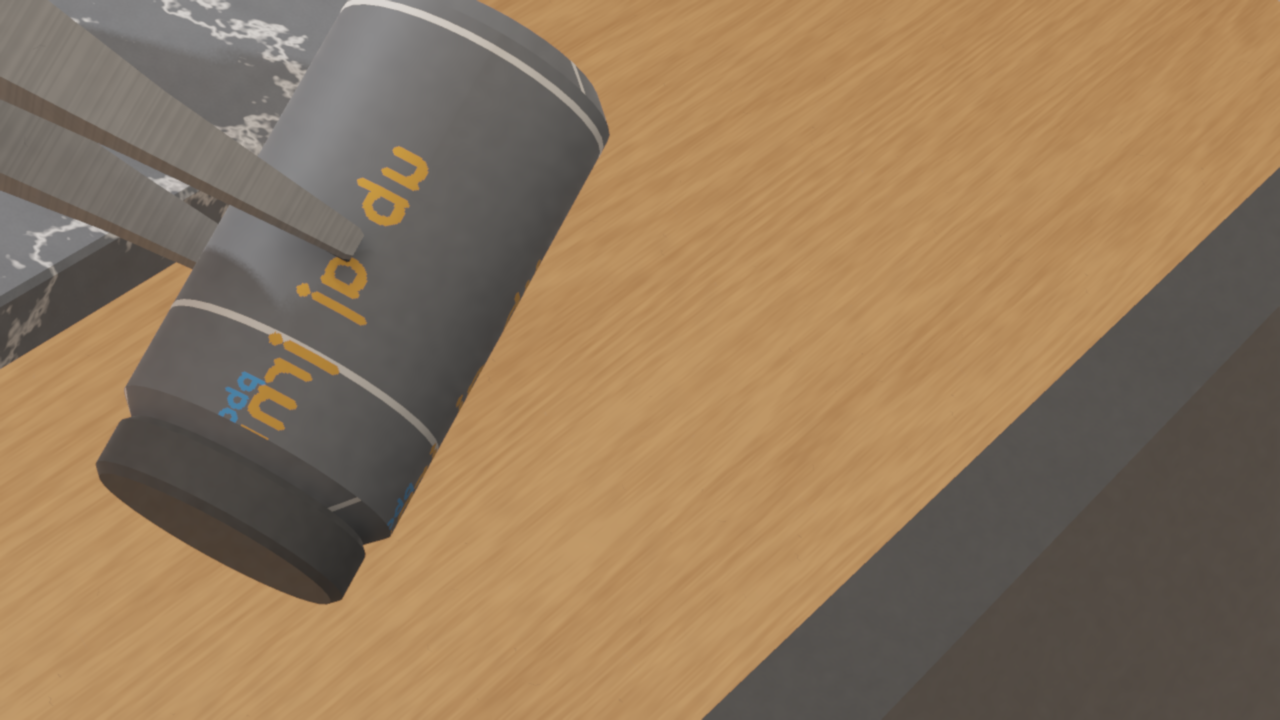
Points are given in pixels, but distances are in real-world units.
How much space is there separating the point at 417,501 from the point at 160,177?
1486 millimetres

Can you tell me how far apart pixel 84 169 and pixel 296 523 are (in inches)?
4.77

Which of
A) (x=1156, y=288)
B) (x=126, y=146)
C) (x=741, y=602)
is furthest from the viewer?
(x=741, y=602)

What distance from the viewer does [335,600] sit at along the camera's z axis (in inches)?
33.93

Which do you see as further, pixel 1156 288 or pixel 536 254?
pixel 536 254

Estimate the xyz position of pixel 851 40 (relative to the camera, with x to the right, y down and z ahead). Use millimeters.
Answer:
(188, -285, 3394)

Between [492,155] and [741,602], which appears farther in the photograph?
[741,602]

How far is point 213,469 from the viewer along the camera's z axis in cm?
83.3

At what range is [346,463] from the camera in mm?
839

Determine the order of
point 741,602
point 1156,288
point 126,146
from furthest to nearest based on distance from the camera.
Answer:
1. point 741,602
2. point 126,146
3. point 1156,288

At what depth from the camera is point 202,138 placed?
82.8 centimetres

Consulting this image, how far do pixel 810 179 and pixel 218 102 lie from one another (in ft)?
6.481

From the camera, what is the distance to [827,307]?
301.0cm

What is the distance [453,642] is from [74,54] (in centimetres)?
172.9

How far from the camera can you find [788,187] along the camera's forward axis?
3.148 m

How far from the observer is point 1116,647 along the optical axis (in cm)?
75.0

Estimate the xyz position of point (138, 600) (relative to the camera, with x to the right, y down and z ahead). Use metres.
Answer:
(-0.326, 0.156, 2.473)

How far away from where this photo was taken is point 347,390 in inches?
33.03

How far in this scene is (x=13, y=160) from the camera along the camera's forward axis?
904 mm

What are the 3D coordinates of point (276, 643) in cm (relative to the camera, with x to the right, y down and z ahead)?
(-23.6, 18.4, 247.7)

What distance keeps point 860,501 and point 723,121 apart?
518 millimetres

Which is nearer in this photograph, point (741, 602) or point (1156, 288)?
point (1156, 288)

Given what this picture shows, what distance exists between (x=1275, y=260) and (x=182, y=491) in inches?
9.80
